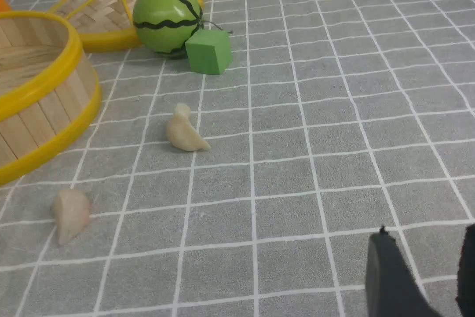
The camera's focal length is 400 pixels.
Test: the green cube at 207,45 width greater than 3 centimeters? Yes
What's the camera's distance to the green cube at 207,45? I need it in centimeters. 41.0 centimeters
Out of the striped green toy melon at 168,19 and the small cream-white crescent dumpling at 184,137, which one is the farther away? The striped green toy melon
